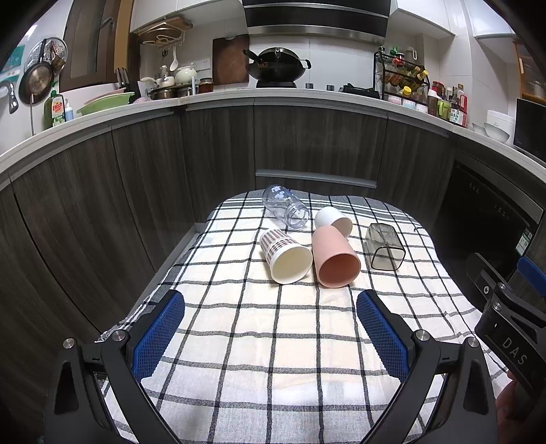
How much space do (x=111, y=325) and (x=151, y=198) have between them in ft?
1.820

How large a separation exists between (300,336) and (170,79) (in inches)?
65.08

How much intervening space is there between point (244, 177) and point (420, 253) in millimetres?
846

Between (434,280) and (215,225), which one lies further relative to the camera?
(215,225)

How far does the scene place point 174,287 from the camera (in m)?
0.330

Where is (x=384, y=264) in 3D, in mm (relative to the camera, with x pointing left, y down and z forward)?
(-234, 66, 381)

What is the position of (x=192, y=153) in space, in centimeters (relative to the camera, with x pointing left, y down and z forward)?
(40.3, -40.9, 97.7)

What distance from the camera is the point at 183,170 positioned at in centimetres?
101.8

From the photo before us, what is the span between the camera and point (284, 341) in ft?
0.854

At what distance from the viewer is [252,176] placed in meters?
1.006

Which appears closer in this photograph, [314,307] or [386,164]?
[314,307]

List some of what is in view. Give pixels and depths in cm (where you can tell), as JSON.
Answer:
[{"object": "pink cup", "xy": [334, 258]}, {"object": "checked-pattern cup", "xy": [285, 256], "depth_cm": 32.4}, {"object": "white cup", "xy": [333, 219], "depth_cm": 41.0}, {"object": "checked cloth", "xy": [273, 342], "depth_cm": 25.9}, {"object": "smoky square cup", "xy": [384, 246], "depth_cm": 34.4}]

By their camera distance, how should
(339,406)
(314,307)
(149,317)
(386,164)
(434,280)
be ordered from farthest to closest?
(386,164), (434,280), (314,307), (339,406), (149,317)

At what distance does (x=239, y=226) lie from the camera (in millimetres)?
494

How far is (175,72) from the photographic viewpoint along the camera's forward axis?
1043 mm

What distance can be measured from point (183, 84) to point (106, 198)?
1.036m

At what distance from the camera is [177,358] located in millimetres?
224

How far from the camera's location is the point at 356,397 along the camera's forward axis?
183 mm
